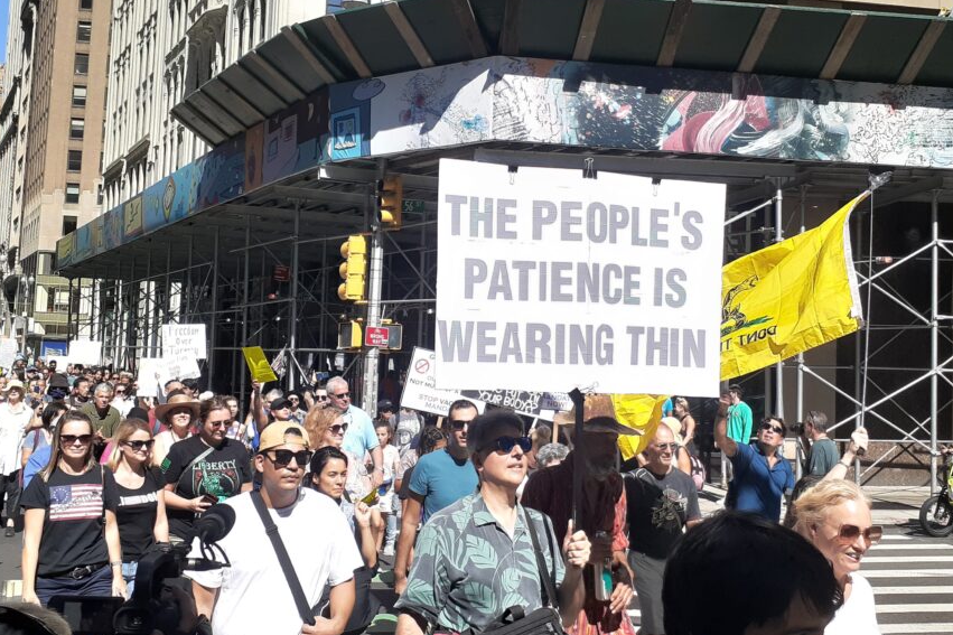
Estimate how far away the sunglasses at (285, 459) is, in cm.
380.2
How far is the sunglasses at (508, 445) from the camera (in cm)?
355.1
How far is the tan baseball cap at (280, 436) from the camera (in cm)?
365.3
